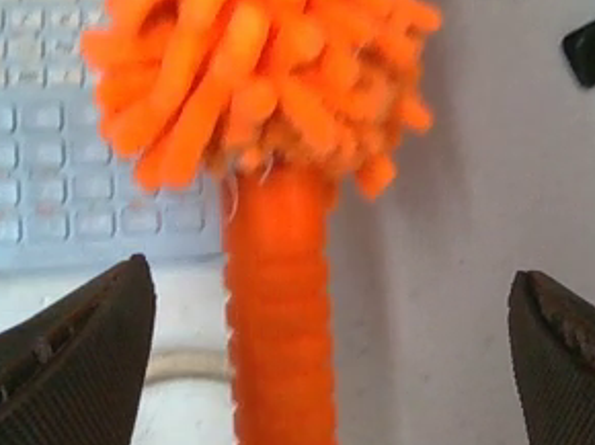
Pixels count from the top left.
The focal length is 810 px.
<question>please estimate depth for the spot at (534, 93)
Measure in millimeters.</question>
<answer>The spot at (534, 93) sits about 291 millimeters away.</answer>
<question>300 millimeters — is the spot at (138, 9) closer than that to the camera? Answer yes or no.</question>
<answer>yes</answer>
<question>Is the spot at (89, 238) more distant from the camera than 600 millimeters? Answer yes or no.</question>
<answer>no</answer>
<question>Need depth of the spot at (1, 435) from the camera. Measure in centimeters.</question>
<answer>8.7 centimeters from the camera.</answer>
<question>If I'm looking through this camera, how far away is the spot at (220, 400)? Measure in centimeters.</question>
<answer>25.9 centimeters, roughly.</answer>
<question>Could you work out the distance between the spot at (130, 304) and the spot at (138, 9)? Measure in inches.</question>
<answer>Roughly 2.1 inches in a straight line.</answer>
